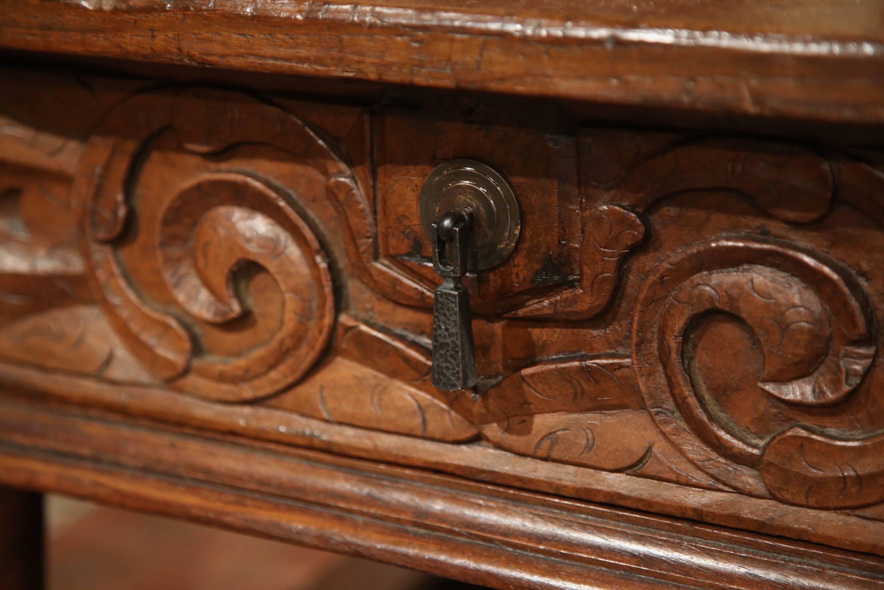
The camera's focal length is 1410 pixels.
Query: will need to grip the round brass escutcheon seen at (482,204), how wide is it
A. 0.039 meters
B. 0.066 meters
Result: A
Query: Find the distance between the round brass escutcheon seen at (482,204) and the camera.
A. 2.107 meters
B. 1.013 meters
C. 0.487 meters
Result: C
